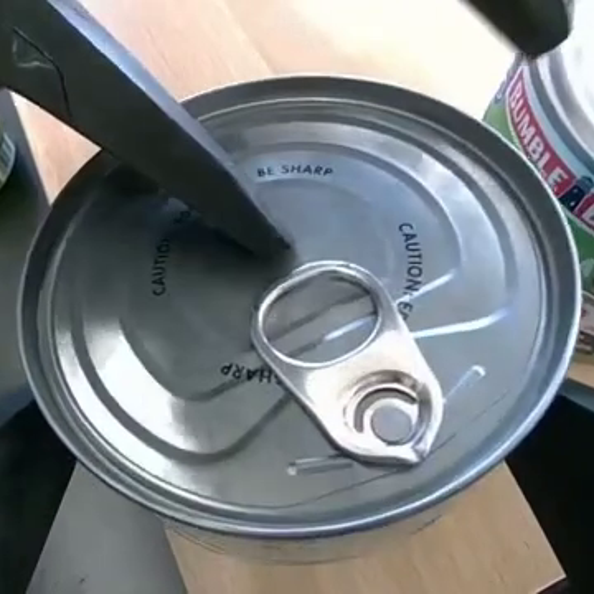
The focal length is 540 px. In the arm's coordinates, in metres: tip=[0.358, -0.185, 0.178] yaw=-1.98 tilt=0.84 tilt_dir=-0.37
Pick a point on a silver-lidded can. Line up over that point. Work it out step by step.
Silver-lidded can: at (292, 332)
Spot straight below the gripper: (299, 388)
Offset right in the image ≈ -0.002 m
Offset up in the image ≈ 0.002 m
Image right, in the arm's axes = (cos(yaw), sin(yaw)) = (cos(-1.98), sin(-1.98)) = (-0.398, -0.917)
Image up, in the arm's axes = (-sin(yaw), cos(yaw)) = (0.917, -0.398)
Move = offset right × image right + offset up × image up = -0.002 × (-0.398, -0.917) + 0.002 × (0.917, -0.398) = (0.003, 0.001) m
New position = tip + move = (0.358, -0.185) + (0.003, 0.001) = (0.361, -0.184) m
Length of the move = √(0.003² + 0.001²) = 0.003 m
Lined up already (within 0.02 m)? 0.003 < 0.02, so yes
